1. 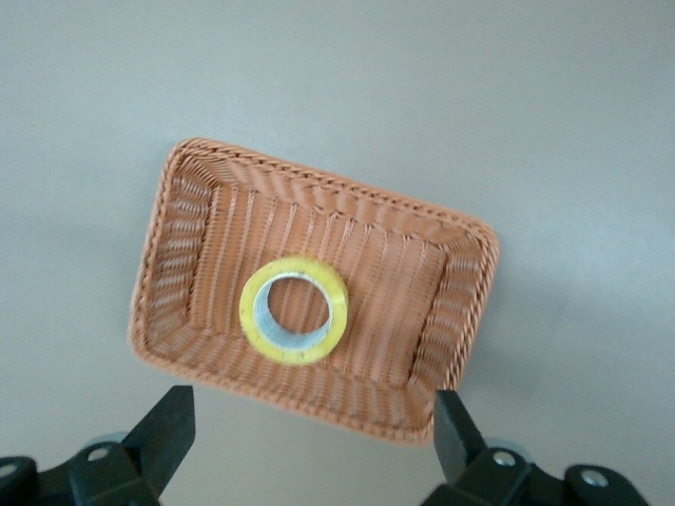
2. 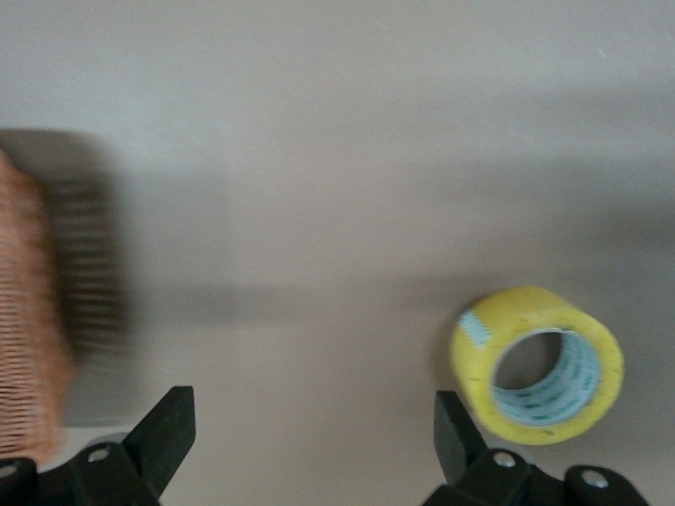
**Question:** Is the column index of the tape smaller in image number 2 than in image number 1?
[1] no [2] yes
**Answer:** 1

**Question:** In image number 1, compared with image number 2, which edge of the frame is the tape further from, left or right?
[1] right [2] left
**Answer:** 1

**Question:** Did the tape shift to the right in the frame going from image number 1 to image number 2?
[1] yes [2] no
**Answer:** 1

